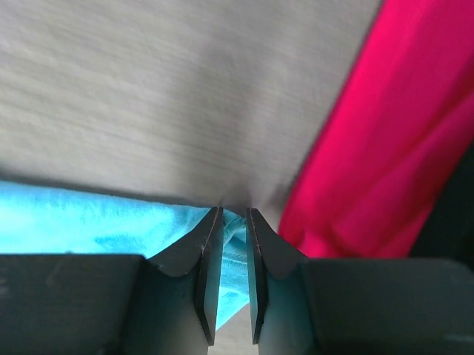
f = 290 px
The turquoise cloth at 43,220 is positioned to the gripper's left.
